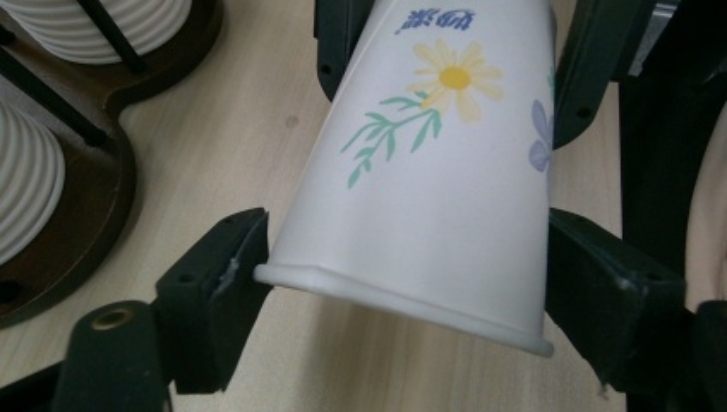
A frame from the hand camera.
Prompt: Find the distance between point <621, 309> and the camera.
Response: 60 millimetres

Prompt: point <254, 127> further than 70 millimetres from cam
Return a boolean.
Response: true

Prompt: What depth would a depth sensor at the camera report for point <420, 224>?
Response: 57 millimetres

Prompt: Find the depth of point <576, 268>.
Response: 71 millimetres

